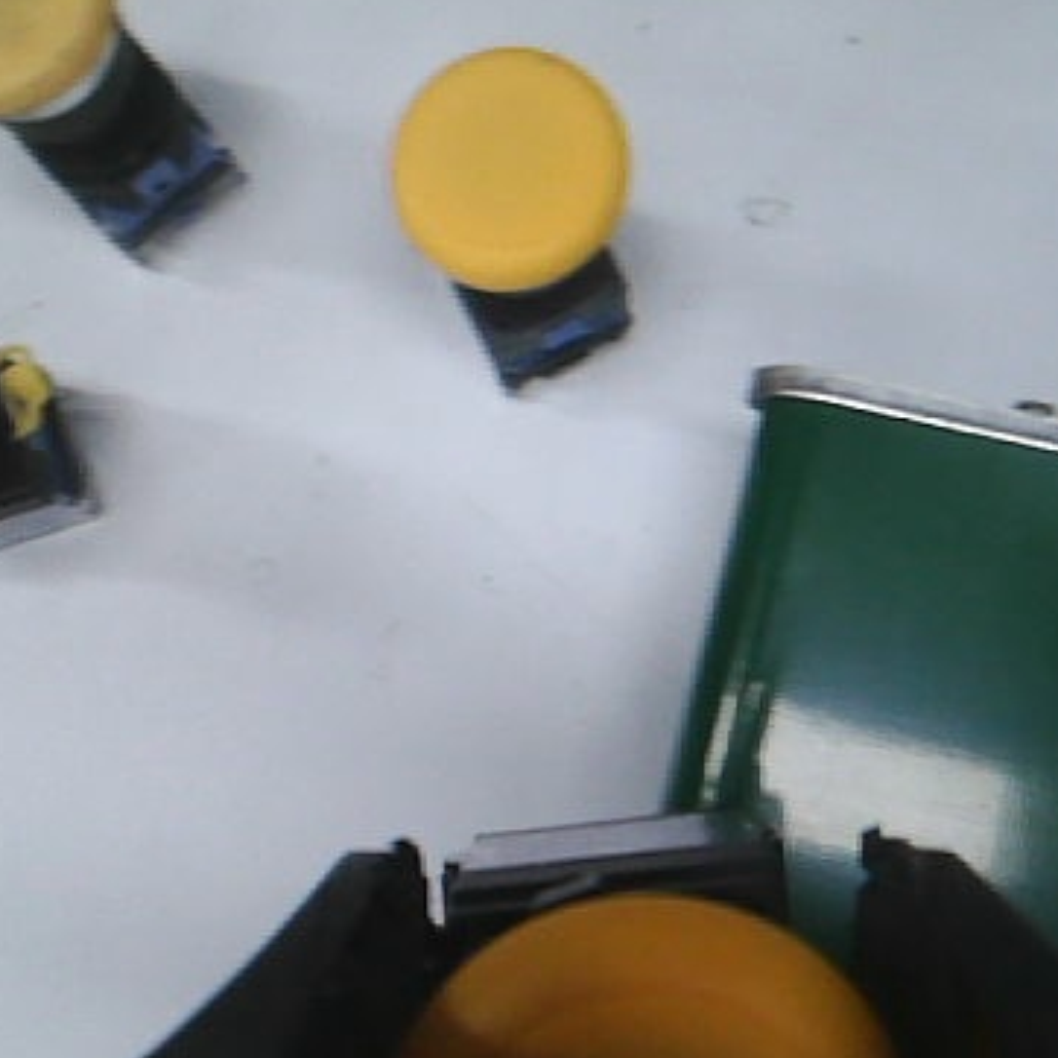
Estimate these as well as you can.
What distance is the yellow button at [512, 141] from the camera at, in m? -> It's roughly 0.225 meters from the lens.
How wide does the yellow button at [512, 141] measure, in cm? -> Close to 3.7 centimeters.
